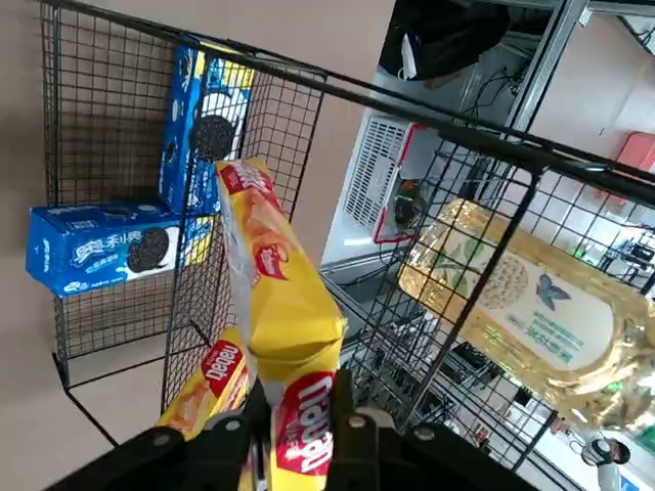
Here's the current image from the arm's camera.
Estimate the true distance between the surface at column 4, row 188 and the yellow snack box near column 281, row 339.
=> 39.7 cm
Pick the nearer of the yellow snack box near column 281, row 339 and the surface at column 444, row 314.
=> the yellow snack box near column 281, row 339
Judge whether the surface at column 121, row 180 lies more than 90 cm away from the camera. Return a boolean.
=> false
